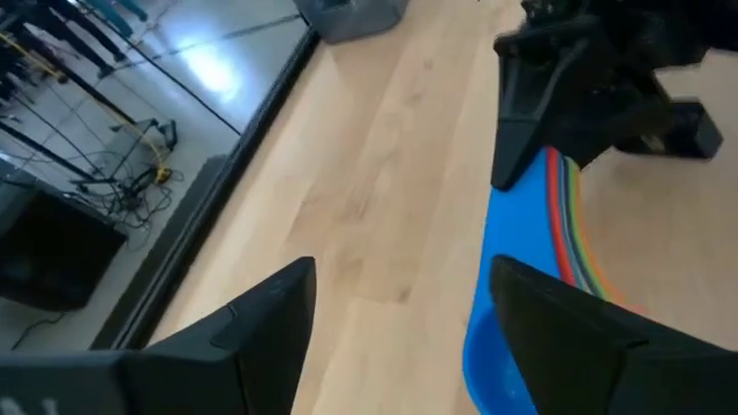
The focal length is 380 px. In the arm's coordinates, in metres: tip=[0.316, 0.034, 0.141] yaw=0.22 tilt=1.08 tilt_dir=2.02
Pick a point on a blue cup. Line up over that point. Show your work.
Blue cup: at (496, 360)
Spot straight below the gripper: (491, 394)
Error right in the image ≈ 0.013 m
Error up in the image ≈ -0.003 m
Image right, in the arm's axes = (cos(yaw), sin(yaw)) = (cos(0.22), sin(0.22)) = (0.976, 0.218)
Image up, in the arm's axes = (-sin(yaw), cos(yaw)) = (-0.218, 0.976)
Move = error right × image right + error up × image up = 0.013 × (0.976, 0.218) + (-0.003) × (-0.218, 0.976) = (0.013, 0.000) m
Target = tip + move = (0.316, 0.034) + (0.013, 0.000) = (0.329, 0.034) m
Length of the move = √(0.013² + 0.000²) = 0.013 m
Lined up already (within 0.02 m)? 0.013 < 0.02, so yes
